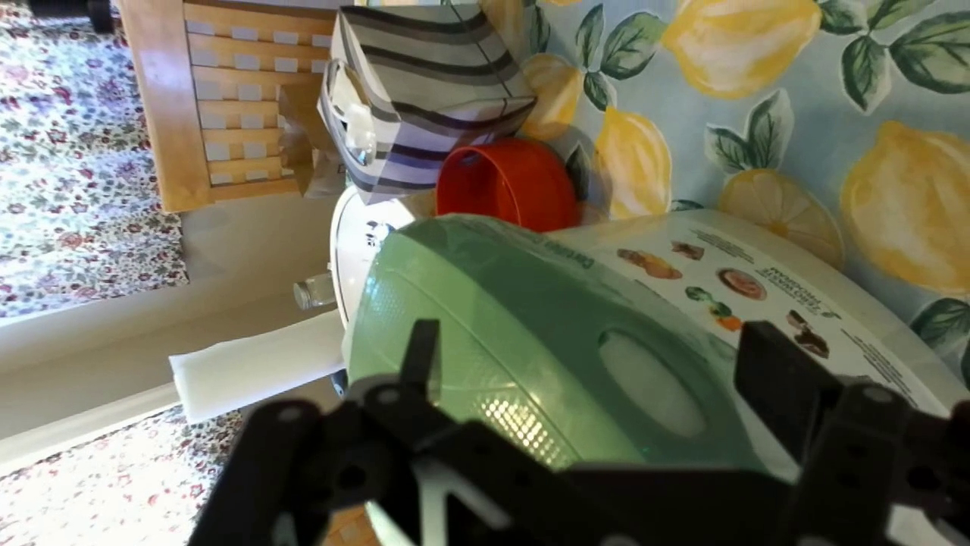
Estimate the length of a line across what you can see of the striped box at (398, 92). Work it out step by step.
Physical span ≈ 16.2 cm
Edge pixels: (327, 128), (502, 40)
Span in the image = √((502 − 327)² + (128 − 40)²) = 196 px
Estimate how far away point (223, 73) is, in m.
0.921
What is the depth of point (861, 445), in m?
0.092
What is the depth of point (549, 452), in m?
0.158
